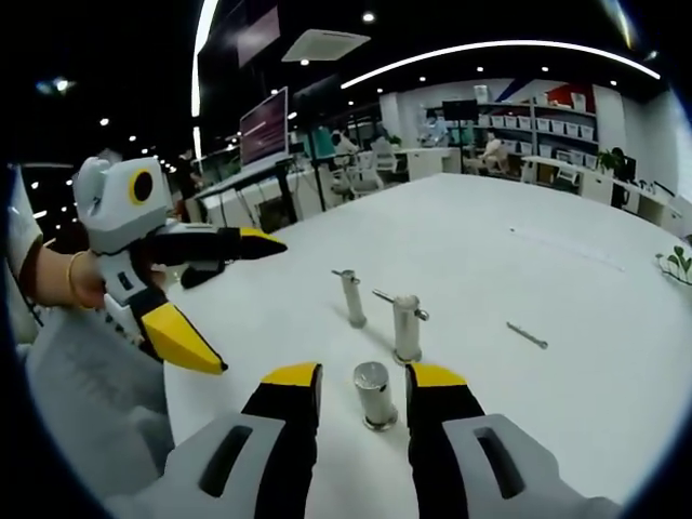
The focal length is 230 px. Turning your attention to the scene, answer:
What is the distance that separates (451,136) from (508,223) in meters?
4.358

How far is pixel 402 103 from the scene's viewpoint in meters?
5.058

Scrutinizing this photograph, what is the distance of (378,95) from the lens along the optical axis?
5.104m

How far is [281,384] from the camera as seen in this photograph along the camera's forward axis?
82mm

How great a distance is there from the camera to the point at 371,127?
5540mm

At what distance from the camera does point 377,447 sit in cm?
12.0

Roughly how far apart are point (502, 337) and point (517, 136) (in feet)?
17.740

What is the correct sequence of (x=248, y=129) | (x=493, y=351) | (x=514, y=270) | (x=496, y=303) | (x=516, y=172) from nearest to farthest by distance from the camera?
(x=493, y=351), (x=496, y=303), (x=514, y=270), (x=248, y=129), (x=516, y=172)

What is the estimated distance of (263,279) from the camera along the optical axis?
1.165 ft

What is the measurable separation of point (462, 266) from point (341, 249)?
0.209 metres

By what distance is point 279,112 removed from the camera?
0.570 meters

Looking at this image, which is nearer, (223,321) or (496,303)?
(496,303)

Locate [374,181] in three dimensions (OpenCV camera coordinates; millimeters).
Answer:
(181, -883, 2314)

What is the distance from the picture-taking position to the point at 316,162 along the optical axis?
1.752 metres

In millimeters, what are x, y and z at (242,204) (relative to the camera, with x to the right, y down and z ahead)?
(-968, -500, 1711)

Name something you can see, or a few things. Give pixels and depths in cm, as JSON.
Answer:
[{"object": "bare pin", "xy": [376, 396], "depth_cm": 11.2}]

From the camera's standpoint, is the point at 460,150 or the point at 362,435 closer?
the point at 362,435

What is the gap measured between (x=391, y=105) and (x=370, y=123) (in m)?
0.829
